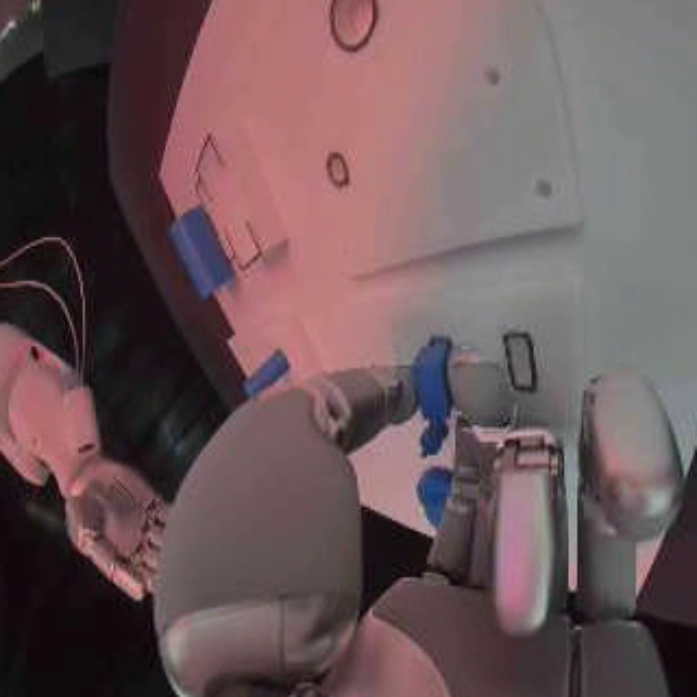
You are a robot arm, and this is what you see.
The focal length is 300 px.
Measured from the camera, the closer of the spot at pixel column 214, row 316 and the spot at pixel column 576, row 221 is the spot at pixel column 576, row 221.
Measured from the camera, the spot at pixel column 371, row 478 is 0.25 meters away.
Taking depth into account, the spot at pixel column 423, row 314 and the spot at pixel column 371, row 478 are 0.16 meters apart.
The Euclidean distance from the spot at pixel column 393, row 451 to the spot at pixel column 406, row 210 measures 0.14 meters.
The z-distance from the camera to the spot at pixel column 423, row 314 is 0.12 meters.
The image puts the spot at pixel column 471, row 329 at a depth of 0.11 meters.
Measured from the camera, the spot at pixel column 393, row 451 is 0.20 meters away.
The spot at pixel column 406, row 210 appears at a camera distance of 0.10 meters.
